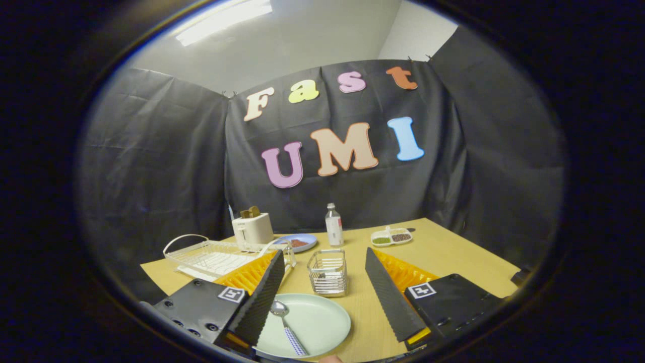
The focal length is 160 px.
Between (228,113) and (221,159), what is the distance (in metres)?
0.469

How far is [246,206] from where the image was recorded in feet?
3.508

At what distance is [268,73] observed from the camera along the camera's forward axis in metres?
0.998

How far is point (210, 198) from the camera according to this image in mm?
926

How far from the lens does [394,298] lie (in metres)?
0.066

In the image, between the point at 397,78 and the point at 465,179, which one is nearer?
the point at 465,179

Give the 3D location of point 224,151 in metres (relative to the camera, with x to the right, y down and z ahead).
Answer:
(-0.802, -0.327, 1.079)

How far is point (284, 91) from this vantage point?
0.973 m

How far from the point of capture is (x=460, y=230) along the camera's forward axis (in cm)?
68.5

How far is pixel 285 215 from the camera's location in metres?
1.040

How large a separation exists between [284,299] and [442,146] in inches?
39.32

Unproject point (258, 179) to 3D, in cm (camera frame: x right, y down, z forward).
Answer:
(-47.0, -6.9, 105.2)

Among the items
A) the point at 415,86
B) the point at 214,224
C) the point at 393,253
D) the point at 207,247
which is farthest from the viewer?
the point at 214,224

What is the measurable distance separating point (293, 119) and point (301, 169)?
15.42 inches

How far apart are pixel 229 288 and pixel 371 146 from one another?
92.8 centimetres

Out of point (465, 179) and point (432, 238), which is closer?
point (432, 238)

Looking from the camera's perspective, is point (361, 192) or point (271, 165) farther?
point (271, 165)

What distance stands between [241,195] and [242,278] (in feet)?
3.707

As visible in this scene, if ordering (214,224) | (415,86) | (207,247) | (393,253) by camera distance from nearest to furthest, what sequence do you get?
(393,253) → (207,247) → (415,86) → (214,224)

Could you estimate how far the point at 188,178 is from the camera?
2.520 ft

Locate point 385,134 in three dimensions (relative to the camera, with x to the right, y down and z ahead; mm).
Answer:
(325, -343, 847)

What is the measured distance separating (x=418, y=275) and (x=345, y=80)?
118.9 centimetres

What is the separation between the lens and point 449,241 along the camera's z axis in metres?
0.388
